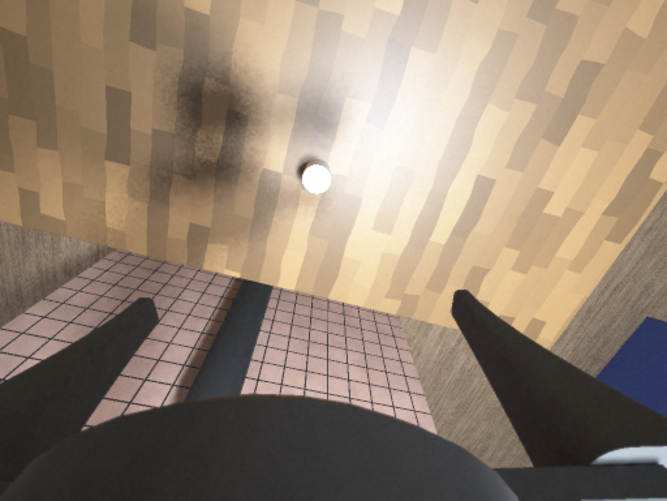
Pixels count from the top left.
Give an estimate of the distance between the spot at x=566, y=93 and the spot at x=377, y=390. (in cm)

69.1 cm.

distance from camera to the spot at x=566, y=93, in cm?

33.0 cm.

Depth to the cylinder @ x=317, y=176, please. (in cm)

32.3 cm.

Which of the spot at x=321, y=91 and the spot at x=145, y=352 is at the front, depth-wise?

The spot at x=321, y=91.

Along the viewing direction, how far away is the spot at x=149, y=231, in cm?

38.8 cm.

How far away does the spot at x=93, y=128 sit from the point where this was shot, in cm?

33.9 cm.

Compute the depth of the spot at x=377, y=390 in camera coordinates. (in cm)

78.1 cm.

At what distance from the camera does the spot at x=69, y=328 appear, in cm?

69.1 cm.

